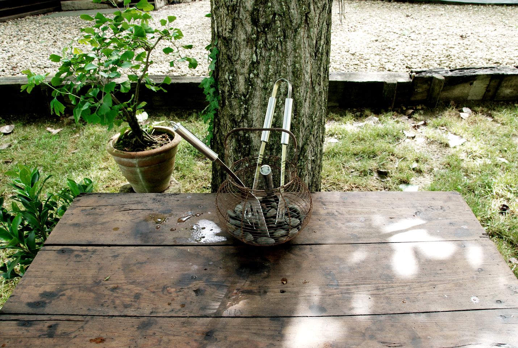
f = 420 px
So how far away from us is the terracotta flower pot in this picture in metres? Roughly is fine.
Answer: 1.7 m
depth of the clay pot rim
Give it in metres. Roughly is fine.
Answer: 1.7 m
how far is it the weathered wood plank at x=262, y=279 to the point at x=249, y=107
Give it in metres. Roughly is fine.
Answer: 0.6 m
